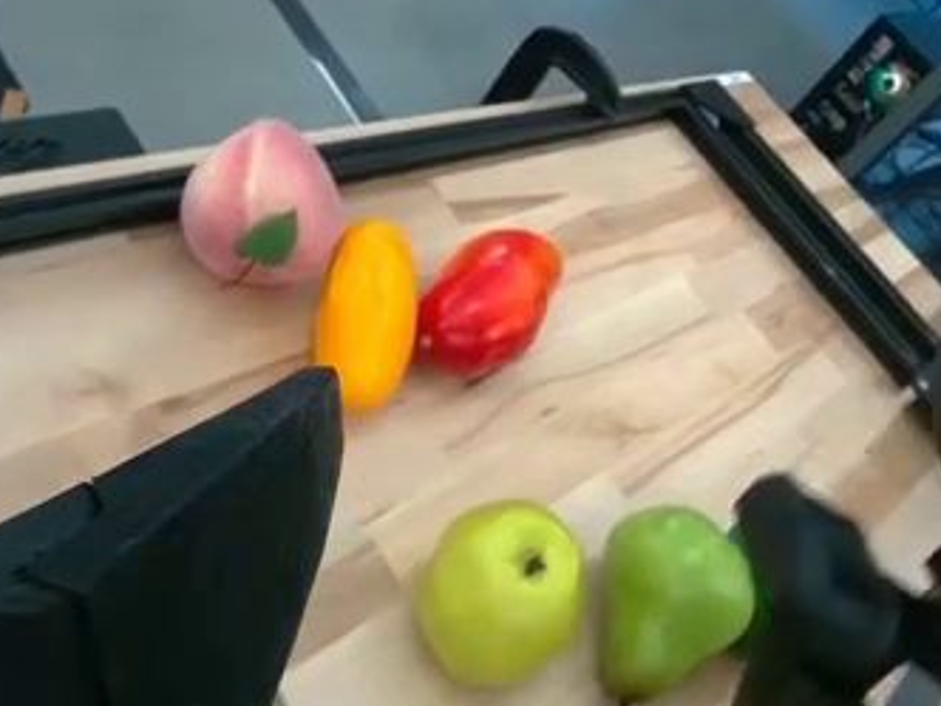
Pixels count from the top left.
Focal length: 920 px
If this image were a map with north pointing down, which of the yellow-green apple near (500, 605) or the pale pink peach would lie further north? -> The yellow-green apple.
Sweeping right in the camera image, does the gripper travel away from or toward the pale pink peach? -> Away from.
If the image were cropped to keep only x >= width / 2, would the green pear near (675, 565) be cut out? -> No.
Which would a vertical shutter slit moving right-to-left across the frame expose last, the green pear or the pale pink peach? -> The pale pink peach.
